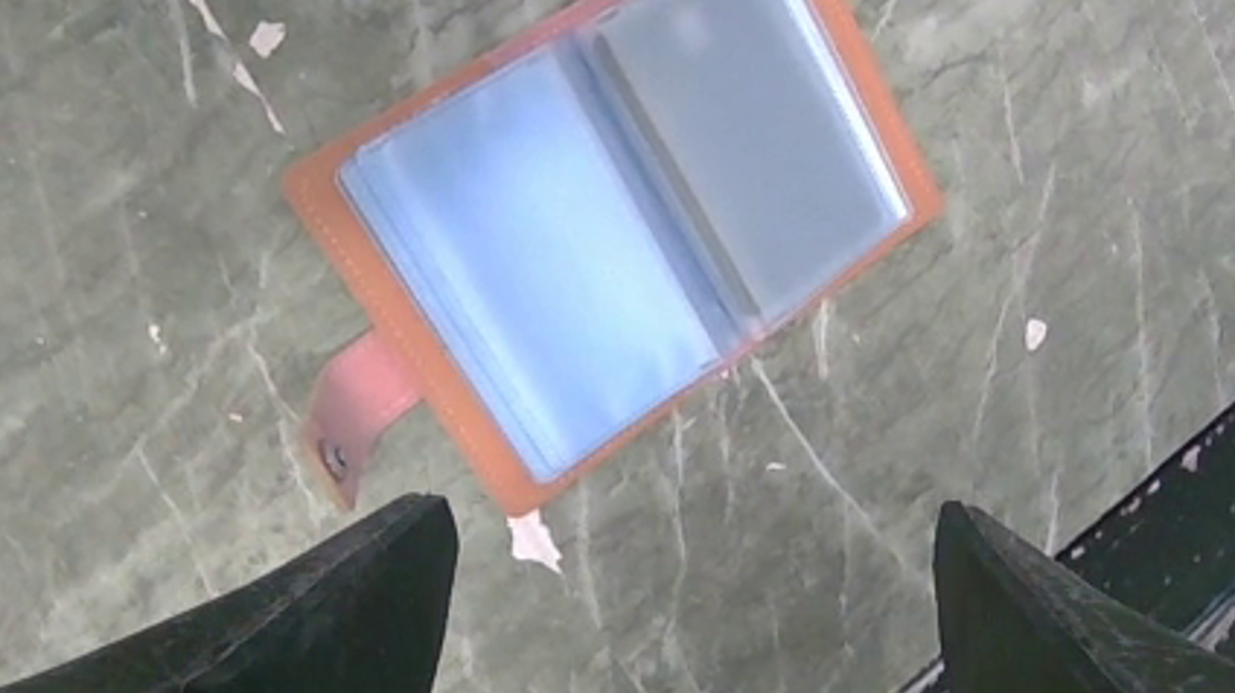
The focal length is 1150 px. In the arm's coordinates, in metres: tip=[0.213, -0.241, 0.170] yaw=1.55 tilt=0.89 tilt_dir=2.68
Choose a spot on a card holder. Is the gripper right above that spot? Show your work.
Card holder: at (601, 211)
Going straight down, the gripper lands at: (463, 411)
Error right in the picture ≈ 0.035 m
Error up in the picture ≈ 0.051 m
Picture right, in the arm's axes = (cos(yaw), sin(yaw)) = (cos(1.55), sin(1.55)) = (0.021, 1.000)
Picture up, in the arm's axes = (-sin(yaw), cos(yaw)) = (-1.000, 0.021)
Move = error right × picture right + error up × picture up = 0.035 × (0.021, 1.000) + 0.051 × (-1.000, 0.021) = (-0.050, 0.036) m
New position = tip + move = (0.213, -0.241) + (-0.050, 0.036) = (0.163, -0.205) m
Length of the move = √((-0.050)² + 0.036²) = 0.062 m
Lined up (within 0.02 m)? 0.062 ≥ 0.02, so no
